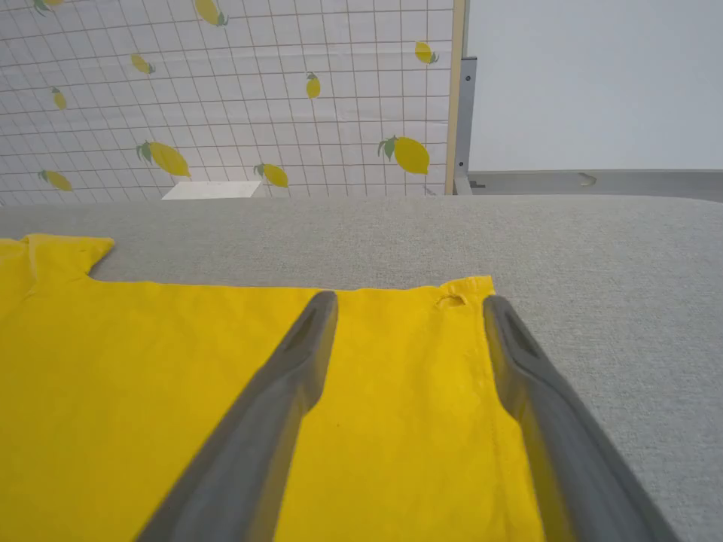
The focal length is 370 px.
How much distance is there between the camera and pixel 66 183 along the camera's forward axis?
103.5 centimetres

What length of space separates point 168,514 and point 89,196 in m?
1.25

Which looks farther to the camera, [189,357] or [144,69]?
[144,69]

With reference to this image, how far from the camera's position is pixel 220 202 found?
405 mm

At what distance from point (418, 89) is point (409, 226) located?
0.53m

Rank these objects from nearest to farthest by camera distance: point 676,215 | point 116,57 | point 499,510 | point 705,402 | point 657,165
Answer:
point 499,510
point 705,402
point 676,215
point 116,57
point 657,165

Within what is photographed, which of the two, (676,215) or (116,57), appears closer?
(676,215)

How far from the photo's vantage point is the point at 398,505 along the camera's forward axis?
165 mm

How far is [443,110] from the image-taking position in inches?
30.27

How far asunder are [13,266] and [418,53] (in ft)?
2.29

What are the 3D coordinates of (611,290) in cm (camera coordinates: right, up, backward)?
(18.7, -1.5, -25.9)

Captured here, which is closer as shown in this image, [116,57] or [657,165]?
[116,57]

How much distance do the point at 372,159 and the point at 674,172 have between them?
87.7 cm

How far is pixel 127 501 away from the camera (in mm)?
180

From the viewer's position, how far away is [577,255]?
292 millimetres

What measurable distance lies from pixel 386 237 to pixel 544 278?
0.441 feet

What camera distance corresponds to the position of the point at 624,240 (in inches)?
12.10

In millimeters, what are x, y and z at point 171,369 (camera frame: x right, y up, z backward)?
(-115, -60, -236)

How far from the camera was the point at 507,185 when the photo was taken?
1.03 meters

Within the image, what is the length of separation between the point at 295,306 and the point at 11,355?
7.51 inches

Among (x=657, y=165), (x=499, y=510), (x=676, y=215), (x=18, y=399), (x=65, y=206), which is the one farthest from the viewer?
(x=657, y=165)

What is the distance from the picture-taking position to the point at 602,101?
0.86 meters

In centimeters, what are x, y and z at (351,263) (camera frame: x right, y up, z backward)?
(-0.7, 0.6, -29.9)
